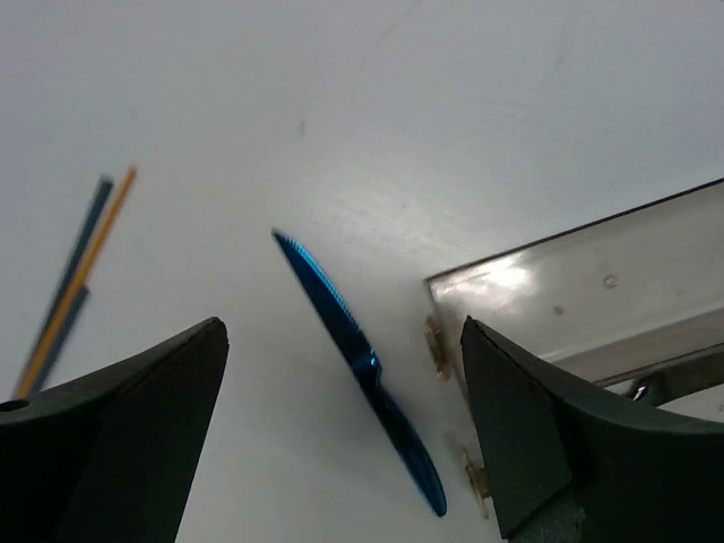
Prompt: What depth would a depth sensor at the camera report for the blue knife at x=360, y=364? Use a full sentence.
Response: Relative to the camera, the blue knife at x=360, y=364 sits at a depth of 29.7 cm.

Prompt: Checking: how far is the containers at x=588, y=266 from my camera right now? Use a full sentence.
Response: By my estimate, the containers at x=588, y=266 are 27.9 cm from the camera.

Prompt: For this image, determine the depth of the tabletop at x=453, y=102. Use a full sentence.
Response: Along the camera's viewing axis, the tabletop at x=453, y=102 is 29.0 cm out.

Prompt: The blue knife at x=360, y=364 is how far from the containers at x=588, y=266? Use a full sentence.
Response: Taking depth into account, the containers at x=588, y=266 and the blue knife at x=360, y=364 are 16.0 cm apart.

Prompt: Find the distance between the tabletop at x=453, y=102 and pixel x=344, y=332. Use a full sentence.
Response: As the crow flies, the tabletop at x=453, y=102 to pixel x=344, y=332 is 16.8 cm.

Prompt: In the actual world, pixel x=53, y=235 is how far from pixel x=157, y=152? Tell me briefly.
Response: Pixel x=53, y=235 and pixel x=157, y=152 are 10.1 cm apart.

